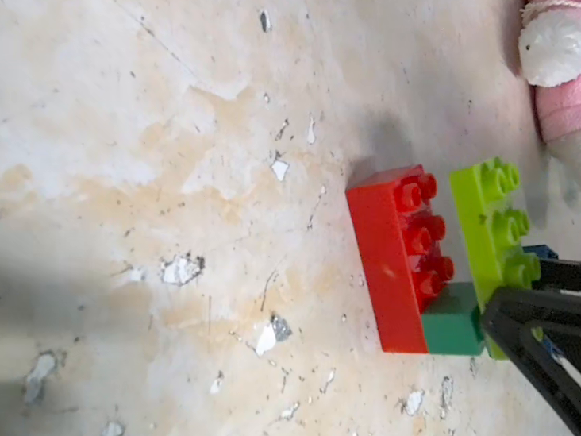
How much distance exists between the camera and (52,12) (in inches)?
4.65

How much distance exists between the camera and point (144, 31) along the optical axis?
0.139 meters

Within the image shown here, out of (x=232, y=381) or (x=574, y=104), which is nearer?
(x=232, y=381)

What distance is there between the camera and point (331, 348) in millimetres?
188

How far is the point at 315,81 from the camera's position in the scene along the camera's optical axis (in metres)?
0.200

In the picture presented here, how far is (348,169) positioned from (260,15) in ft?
0.214

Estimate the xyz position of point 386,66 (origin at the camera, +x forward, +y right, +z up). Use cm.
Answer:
(24.9, 4.4, 6.5)

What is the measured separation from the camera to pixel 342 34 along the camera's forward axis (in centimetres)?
22.0

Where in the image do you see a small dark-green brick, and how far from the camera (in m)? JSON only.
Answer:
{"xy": [452, 326], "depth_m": 0.194}

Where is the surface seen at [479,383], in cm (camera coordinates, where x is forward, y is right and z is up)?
(29.6, 10.2, -8.6)

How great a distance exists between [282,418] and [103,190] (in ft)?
0.285

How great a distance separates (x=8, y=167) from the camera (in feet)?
0.348

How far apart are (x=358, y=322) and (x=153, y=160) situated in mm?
105

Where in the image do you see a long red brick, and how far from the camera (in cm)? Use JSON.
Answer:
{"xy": [399, 259], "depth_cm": 20.0}

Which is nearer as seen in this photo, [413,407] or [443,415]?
[413,407]

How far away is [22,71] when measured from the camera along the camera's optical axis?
0.111 meters

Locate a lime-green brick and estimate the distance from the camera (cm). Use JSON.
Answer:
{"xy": [486, 210], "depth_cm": 17.5}

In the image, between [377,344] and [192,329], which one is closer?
[192,329]

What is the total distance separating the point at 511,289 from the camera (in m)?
0.173
